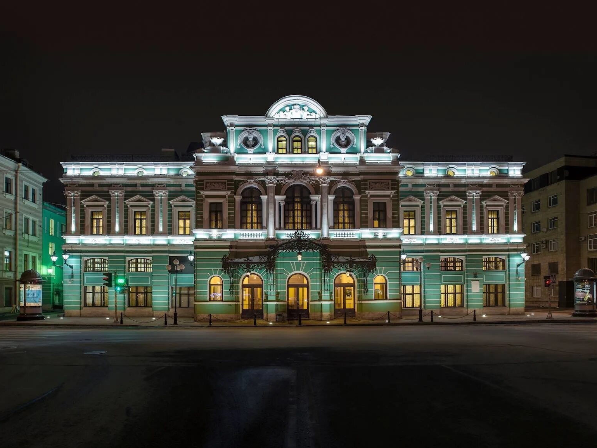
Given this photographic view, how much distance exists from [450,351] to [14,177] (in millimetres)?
44886

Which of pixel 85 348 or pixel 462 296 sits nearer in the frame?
pixel 85 348

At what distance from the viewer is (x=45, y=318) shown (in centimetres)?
4356

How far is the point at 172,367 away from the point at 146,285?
28980mm

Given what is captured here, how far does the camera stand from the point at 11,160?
5102cm

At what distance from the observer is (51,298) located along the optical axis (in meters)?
59.7

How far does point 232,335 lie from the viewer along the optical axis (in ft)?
96.0

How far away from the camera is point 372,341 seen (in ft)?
82.5

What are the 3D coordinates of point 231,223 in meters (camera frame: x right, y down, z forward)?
(-4.89, -0.07, 41.96)

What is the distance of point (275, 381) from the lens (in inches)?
589

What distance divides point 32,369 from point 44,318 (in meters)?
28.9

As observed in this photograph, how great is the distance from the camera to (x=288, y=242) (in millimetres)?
40124

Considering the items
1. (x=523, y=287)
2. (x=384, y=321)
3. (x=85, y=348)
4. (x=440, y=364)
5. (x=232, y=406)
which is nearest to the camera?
(x=232, y=406)

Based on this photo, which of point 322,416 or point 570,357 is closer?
point 322,416

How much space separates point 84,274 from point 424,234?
2727cm

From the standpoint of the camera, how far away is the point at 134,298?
149 ft

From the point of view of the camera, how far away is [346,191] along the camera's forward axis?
42.4 metres

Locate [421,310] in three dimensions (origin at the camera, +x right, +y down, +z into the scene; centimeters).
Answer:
(834, 585, 3883)

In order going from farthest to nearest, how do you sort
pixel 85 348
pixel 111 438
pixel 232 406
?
pixel 85 348 → pixel 232 406 → pixel 111 438

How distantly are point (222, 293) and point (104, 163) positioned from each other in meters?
14.5

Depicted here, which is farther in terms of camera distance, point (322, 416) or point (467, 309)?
point (467, 309)

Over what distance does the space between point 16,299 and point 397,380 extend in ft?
154

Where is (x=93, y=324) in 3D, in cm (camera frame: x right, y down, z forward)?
(-1343, 660, 3751)
